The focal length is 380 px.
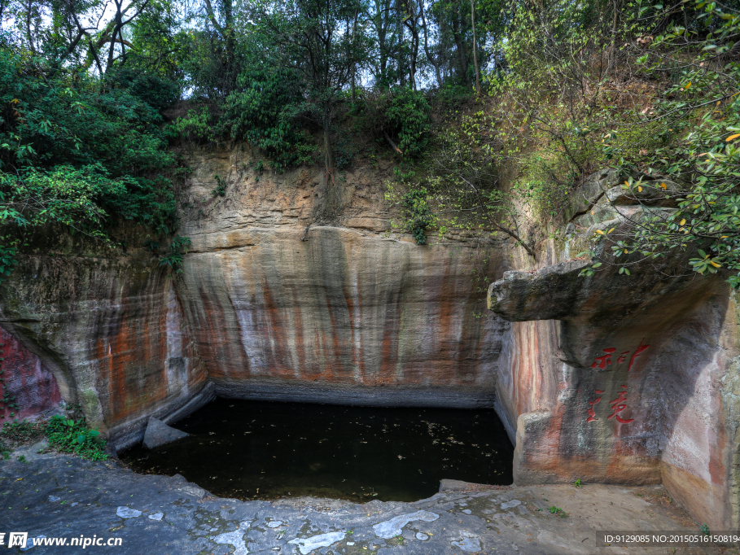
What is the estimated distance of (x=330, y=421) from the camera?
27.4 ft

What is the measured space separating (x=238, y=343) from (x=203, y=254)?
7.39 ft

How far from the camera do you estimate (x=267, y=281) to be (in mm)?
8107

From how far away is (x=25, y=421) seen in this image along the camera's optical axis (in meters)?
5.84

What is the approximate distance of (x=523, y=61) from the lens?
5.57m

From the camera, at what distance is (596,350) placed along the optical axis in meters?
4.91

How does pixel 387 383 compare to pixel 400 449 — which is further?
pixel 387 383

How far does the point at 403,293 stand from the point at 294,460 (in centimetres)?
382

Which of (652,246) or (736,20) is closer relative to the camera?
(736,20)

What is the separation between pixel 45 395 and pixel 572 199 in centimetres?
858

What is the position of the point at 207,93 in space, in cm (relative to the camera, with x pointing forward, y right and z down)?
(920, -400, -450)

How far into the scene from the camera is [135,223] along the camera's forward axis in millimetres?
7346

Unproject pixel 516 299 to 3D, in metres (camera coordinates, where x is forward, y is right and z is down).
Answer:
(4.38, 1.70, 0.25)

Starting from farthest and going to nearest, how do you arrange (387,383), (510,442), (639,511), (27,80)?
1. (387,383)
2. (510,442)
3. (27,80)
4. (639,511)

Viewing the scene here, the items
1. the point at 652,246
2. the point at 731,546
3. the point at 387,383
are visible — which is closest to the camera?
the point at 652,246

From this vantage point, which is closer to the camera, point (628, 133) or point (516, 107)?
point (628, 133)

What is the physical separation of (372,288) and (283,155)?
3.47 metres

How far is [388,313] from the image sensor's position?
814cm

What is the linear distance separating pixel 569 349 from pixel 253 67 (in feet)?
26.6

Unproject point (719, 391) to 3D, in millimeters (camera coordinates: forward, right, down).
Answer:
(4104, 3780, 1240)

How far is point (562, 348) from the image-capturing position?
5028mm

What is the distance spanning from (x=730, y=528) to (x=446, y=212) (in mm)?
5750

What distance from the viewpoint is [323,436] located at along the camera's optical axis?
7.71m
